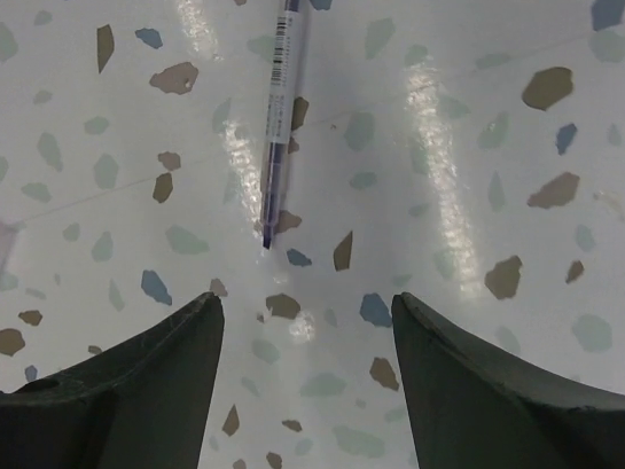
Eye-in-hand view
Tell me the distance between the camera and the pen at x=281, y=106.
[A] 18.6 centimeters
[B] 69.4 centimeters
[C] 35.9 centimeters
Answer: A
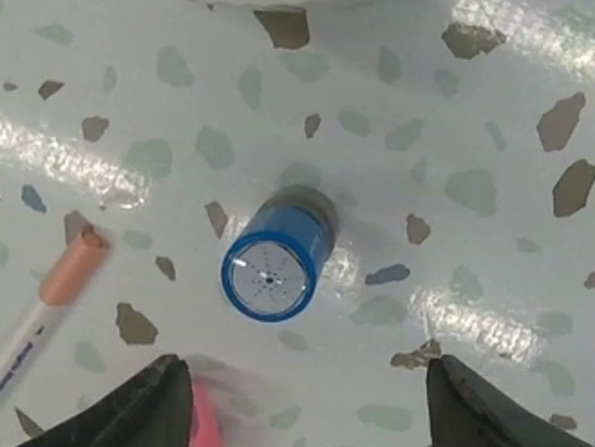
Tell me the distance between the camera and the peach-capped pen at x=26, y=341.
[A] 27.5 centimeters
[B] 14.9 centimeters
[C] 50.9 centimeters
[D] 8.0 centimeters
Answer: A
